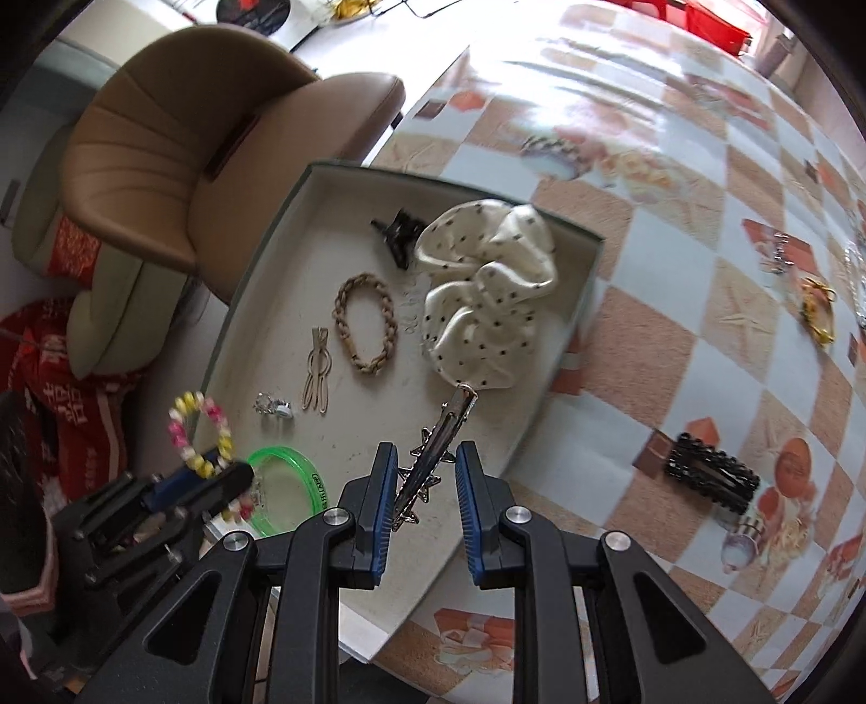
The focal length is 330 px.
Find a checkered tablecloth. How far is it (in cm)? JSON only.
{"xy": [704, 325], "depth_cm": 14.9}
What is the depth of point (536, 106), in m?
0.19
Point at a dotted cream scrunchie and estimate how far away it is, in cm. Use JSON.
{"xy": [487, 293], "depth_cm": 14.7}
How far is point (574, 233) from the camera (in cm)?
15.1
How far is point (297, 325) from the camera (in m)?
0.23
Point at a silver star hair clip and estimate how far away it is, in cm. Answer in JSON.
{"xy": [435, 440], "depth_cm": 12.4}
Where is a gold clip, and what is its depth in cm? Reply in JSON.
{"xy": [317, 372], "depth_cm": 21.5}
